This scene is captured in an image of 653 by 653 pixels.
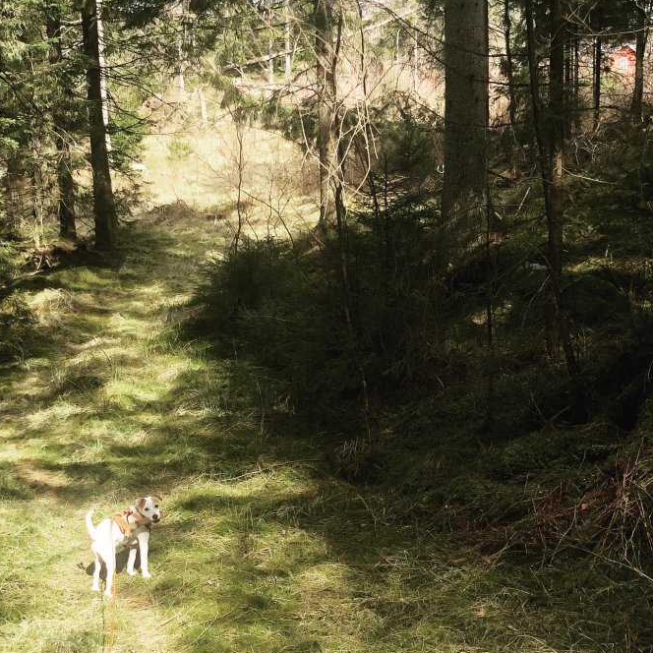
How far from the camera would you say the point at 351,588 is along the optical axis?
12.1 feet

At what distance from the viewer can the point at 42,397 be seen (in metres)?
7.85

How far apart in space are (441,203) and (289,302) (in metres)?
2.11

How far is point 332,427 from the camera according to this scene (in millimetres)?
6330

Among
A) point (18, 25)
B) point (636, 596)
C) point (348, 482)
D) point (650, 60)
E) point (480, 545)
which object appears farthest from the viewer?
point (650, 60)

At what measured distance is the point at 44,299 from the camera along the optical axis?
11711 mm

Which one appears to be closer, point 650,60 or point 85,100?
point 85,100

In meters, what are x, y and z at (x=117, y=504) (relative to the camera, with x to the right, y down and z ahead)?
(-1.60, 1.36, 4.97)

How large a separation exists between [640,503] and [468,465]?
1.47m

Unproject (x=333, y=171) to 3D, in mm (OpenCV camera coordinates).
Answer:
(60, -1261, 5295)

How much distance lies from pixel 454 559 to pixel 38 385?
6287mm

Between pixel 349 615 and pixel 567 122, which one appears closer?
pixel 349 615

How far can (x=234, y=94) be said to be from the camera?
9261mm

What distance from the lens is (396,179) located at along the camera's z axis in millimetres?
6541

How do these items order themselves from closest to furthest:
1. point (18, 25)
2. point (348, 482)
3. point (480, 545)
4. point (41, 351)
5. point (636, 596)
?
point (636, 596), point (480, 545), point (348, 482), point (41, 351), point (18, 25)

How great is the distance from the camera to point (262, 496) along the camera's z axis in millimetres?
5097

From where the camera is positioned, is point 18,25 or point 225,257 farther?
point 18,25

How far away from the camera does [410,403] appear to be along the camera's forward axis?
6221mm

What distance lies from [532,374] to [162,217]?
16.4 meters

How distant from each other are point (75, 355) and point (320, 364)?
15.2ft

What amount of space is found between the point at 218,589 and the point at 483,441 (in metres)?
2.46

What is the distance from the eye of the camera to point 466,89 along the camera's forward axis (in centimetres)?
744

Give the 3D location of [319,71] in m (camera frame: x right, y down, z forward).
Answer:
(-0.09, -3.15, 8.03)
